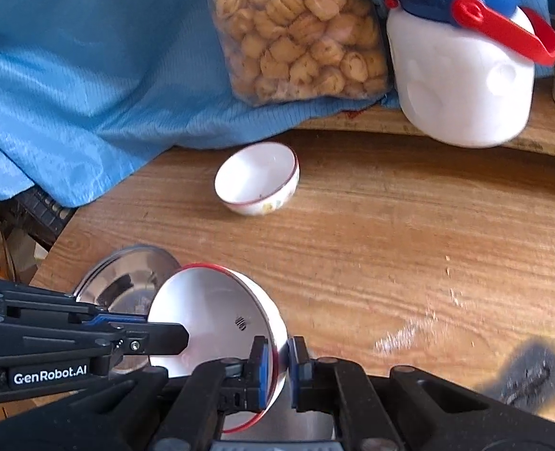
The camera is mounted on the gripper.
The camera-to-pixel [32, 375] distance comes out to 0.099 meters.
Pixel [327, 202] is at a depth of 0.334 meters.
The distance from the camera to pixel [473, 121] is 0.210 meters.
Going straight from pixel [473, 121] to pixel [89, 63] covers 0.446 meters.
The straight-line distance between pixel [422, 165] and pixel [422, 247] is 0.097 meters.
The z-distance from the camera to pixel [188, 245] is 0.361 meters.
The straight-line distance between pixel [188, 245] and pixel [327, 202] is 0.148 meters.
